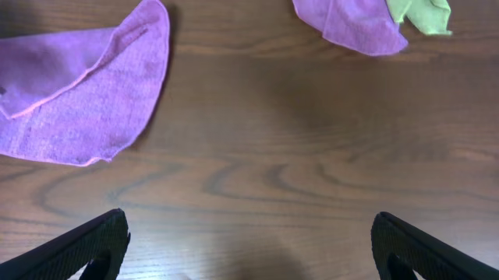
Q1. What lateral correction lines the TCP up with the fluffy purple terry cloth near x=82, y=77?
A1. left 252 mm

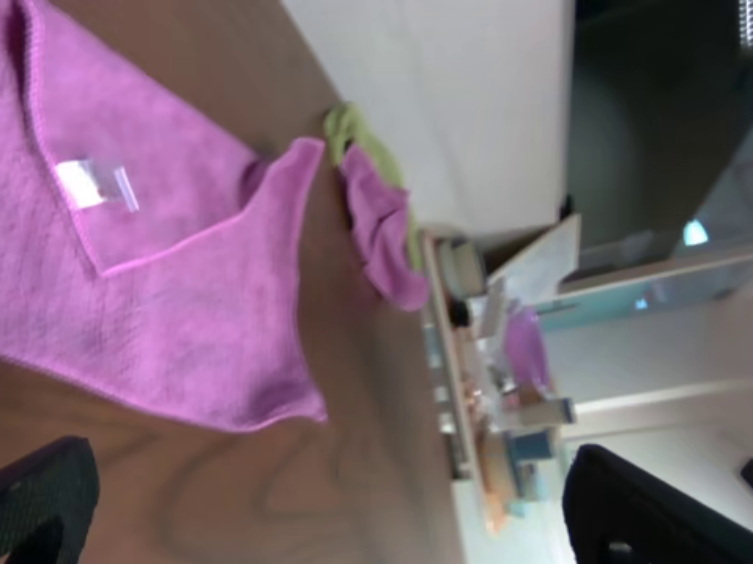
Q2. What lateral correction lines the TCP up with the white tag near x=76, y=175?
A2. left 120 mm

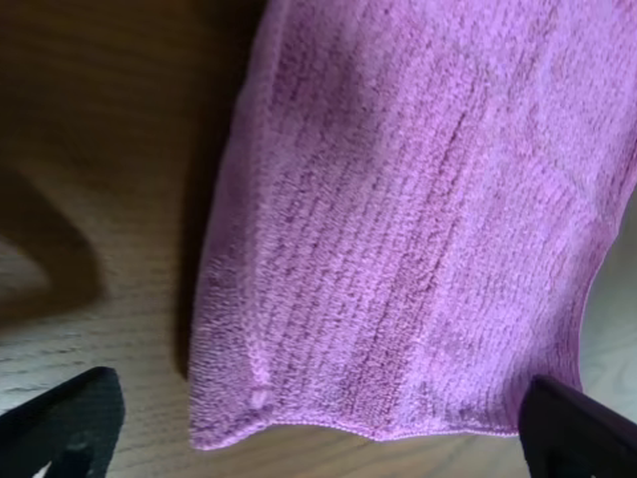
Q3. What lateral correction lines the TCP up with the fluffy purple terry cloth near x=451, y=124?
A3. right 55 mm

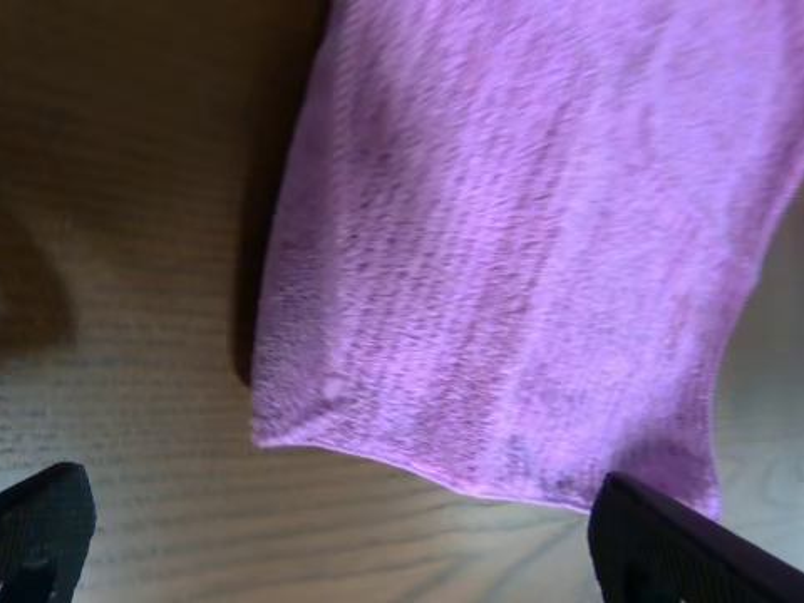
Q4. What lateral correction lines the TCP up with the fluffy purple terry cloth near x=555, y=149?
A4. right 78 mm

